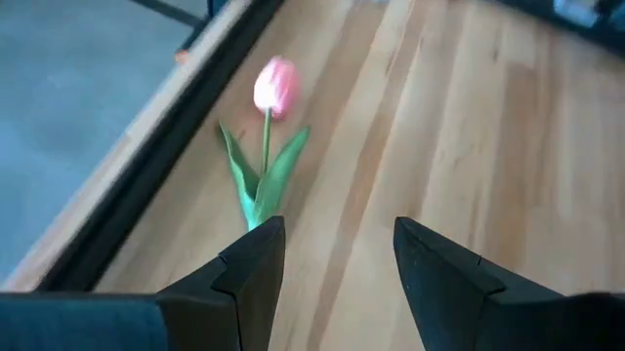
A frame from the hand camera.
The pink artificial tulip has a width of 1.3 in.
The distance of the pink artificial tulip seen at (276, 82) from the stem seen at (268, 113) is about 1.0 in.
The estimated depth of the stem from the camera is 9.5 in.
